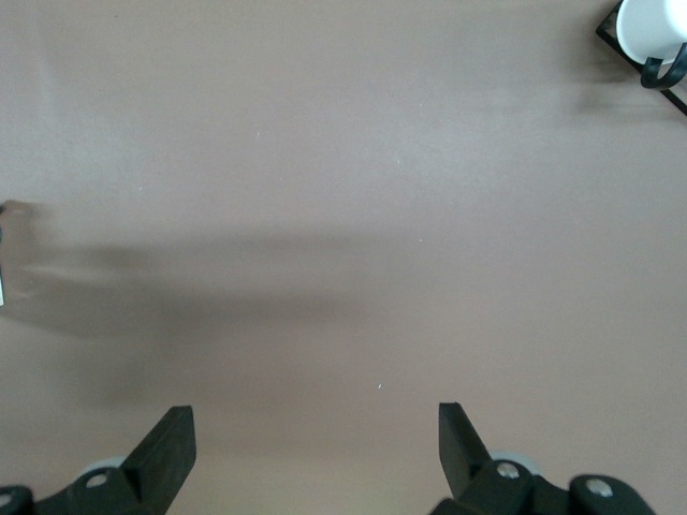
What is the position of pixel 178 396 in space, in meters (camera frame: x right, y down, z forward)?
(-0.260, 0.213, 0.640)

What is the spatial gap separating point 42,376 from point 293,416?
40.5cm

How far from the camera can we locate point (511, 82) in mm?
527

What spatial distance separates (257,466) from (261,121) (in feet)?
1.71

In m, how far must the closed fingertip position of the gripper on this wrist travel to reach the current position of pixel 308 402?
0.49

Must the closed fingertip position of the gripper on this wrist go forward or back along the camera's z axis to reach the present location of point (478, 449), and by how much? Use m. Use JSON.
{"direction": "back", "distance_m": 0.048}

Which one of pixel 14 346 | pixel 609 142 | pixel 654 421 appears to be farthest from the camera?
pixel 14 346

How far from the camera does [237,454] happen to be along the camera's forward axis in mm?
650

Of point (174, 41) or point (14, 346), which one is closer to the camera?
point (174, 41)

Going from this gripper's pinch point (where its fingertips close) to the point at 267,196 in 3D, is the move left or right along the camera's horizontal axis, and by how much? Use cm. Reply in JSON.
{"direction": "left", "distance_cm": 9.8}

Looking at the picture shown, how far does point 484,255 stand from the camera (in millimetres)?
568

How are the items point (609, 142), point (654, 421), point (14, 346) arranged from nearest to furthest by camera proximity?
1. point (609, 142)
2. point (654, 421)
3. point (14, 346)

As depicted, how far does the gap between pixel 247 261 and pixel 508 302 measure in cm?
37.1

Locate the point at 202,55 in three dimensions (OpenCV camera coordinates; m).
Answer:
(-0.192, -0.272, 0.550)

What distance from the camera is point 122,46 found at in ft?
1.82

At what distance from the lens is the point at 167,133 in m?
0.57

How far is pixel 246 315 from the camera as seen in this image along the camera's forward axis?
1.998ft

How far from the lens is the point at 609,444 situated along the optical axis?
601 mm

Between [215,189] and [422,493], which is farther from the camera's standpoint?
[422,493]

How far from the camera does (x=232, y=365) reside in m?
0.62

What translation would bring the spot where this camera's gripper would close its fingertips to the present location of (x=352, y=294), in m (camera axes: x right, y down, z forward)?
(0.020, -0.010, 0.428)

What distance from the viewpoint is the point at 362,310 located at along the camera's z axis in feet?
1.95

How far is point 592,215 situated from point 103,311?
712 millimetres

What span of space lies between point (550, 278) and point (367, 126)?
0.32 metres

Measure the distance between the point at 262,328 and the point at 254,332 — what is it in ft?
0.04

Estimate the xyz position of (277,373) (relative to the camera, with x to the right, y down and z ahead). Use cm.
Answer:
(-10.3, 17.2, 62.2)

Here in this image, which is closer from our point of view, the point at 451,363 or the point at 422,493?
the point at 451,363
